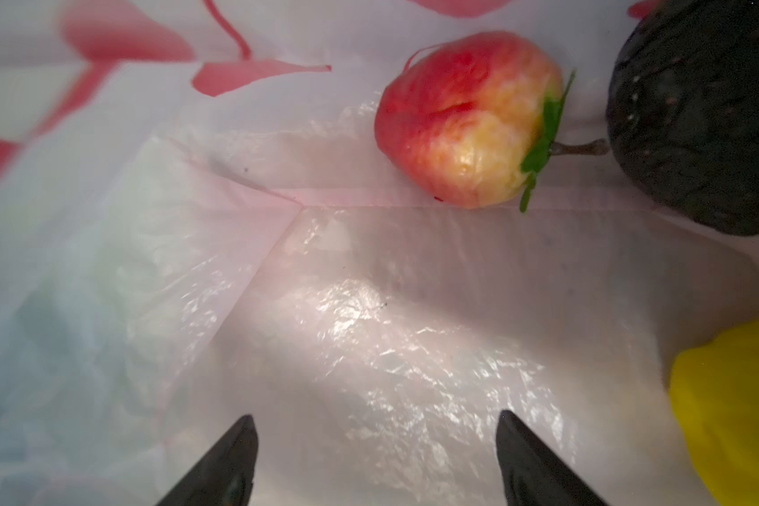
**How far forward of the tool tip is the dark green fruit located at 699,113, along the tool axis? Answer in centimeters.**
3.2cm.

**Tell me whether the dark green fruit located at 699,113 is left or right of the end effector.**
Right.

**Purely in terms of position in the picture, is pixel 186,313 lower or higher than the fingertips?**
Higher.

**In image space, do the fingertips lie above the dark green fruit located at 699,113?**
No.

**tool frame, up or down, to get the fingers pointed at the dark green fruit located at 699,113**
Up.

